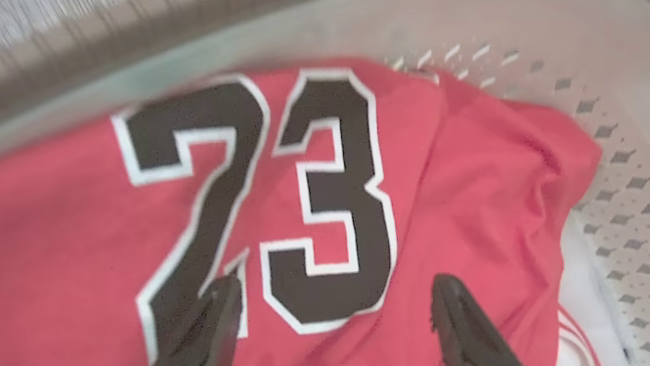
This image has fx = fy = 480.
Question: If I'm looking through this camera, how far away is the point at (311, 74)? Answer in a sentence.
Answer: Seen from the camera, the point at (311, 74) lies at a depth of 13.0 cm.

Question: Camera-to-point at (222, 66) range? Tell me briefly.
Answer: The point at (222, 66) is at a depth of 11.8 cm.

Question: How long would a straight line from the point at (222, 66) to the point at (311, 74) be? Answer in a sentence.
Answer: From the point at (222, 66) to the point at (311, 74) it is 2.4 cm.

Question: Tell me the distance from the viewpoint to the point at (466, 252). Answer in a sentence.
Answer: In camera coordinates, the point at (466, 252) has a depth of 16.5 cm.

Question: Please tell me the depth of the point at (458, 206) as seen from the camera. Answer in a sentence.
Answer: The camera sees the point at (458, 206) at a depth of 16.2 cm.

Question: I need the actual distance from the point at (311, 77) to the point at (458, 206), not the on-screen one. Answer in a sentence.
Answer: distance from the point at (311, 77) to the point at (458, 206) is roughly 6.9 cm

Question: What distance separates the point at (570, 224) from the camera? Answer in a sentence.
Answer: From the viewpoint of this photo, the point at (570, 224) is 21.6 cm away.

